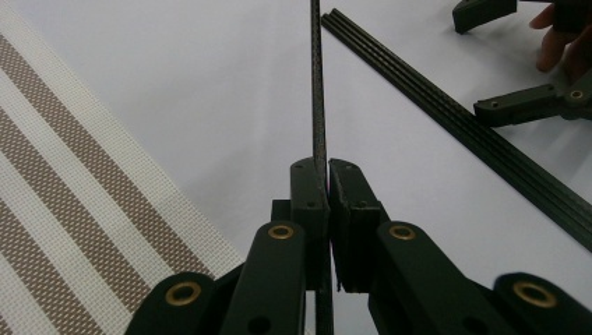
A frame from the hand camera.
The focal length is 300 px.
> Estimate the distance that separates the spot at [506, 201] and the spot at [208, 129]. (in centimetres) Number only.
18.1
> Need depth of the spot at [439, 138] from the camera. (in centimetres) Number only.
19.3
> What's the straight distance from the spot at [254, 218] over to the spot at [467, 137], in centimetres? Number only.
14.2
> what is distance between the spot at [460, 207] and the spot at [439, 138]
(in centimetres) Number only.
4.5
